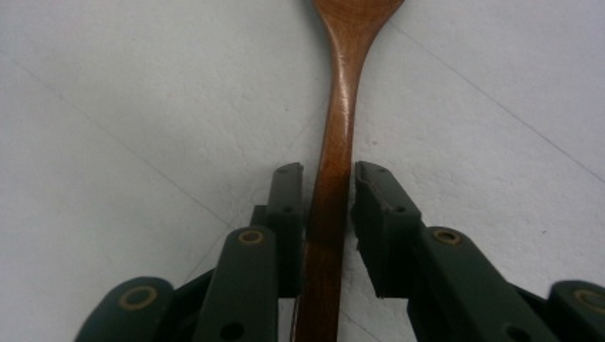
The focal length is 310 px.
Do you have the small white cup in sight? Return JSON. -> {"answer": false}
